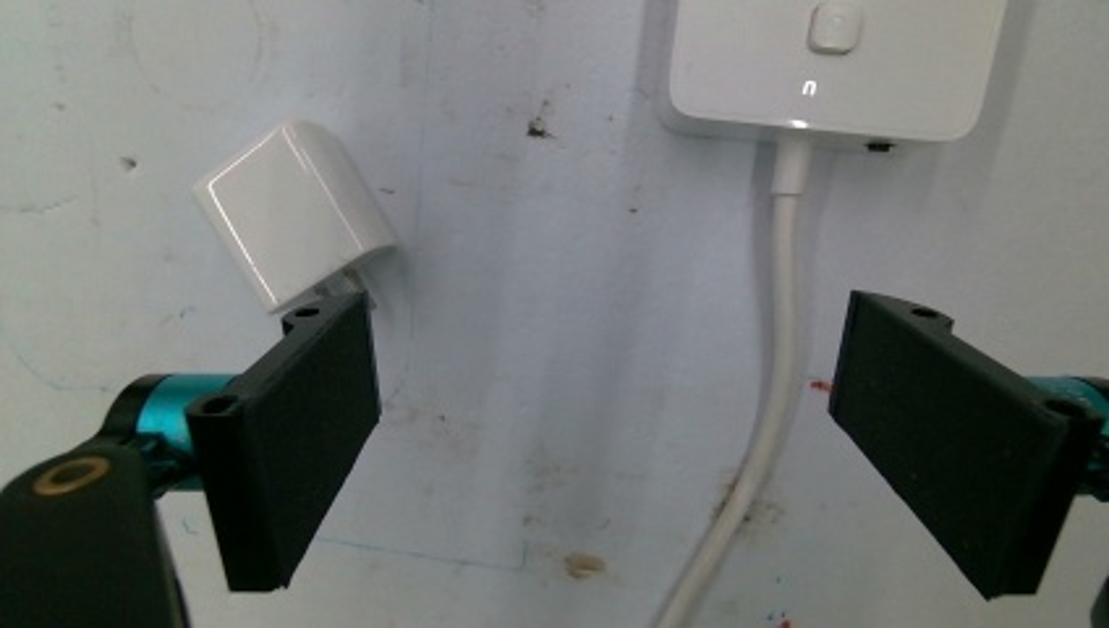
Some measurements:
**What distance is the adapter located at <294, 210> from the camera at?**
182 millimetres from the camera.

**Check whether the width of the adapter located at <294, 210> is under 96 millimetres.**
Yes

